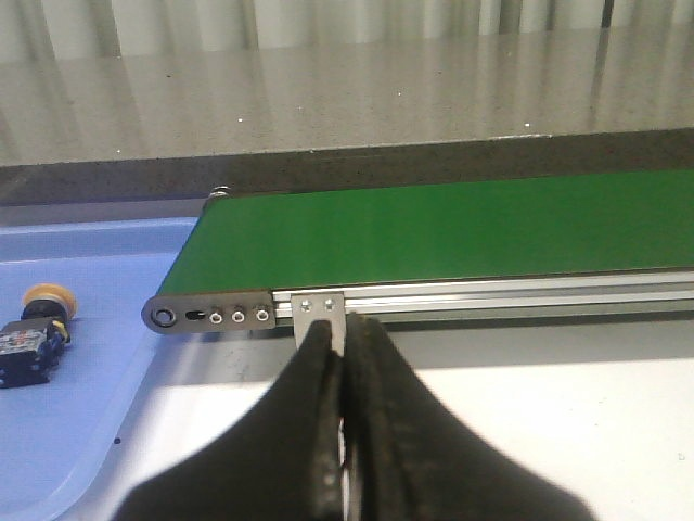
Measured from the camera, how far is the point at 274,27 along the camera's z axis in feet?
3.47

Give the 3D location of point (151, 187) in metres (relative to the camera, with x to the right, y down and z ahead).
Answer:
(-0.189, -0.047, 0.513)

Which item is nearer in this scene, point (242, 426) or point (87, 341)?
point (242, 426)

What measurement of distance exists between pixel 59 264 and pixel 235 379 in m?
0.27

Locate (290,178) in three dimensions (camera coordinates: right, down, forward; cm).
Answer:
(-5.5, -5.5, 50.7)

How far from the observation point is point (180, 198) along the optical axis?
0.52m

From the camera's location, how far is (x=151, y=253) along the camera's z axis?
1.735 feet

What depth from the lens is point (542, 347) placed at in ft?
1.23

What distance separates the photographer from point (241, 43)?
3.546ft

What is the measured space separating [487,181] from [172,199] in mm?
297

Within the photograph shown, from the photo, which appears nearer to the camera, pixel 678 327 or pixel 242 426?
pixel 242 426

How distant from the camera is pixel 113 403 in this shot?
12.58 inches

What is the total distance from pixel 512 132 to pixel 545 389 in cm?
24.9

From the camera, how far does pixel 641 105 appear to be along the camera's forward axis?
1.803 feet

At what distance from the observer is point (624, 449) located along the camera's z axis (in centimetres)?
29.8

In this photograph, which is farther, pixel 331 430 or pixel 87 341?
pixel 87 341

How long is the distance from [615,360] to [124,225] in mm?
443
